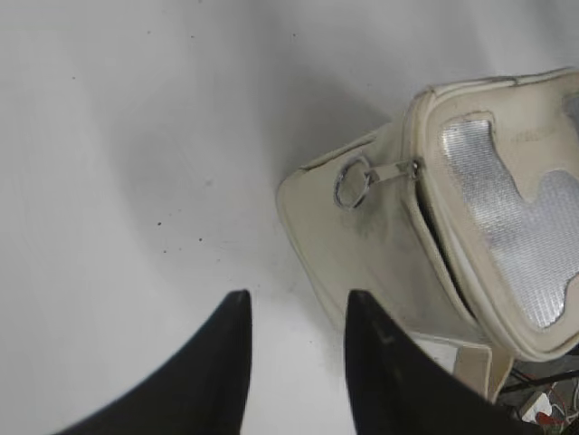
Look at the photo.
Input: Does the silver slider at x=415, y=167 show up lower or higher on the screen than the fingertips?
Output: higher
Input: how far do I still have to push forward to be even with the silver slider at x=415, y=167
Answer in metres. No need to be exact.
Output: about 0.09 metres
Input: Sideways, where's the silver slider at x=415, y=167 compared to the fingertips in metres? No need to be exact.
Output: right 0.05 metres
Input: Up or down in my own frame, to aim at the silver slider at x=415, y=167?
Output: up
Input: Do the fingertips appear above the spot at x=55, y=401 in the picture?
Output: yes
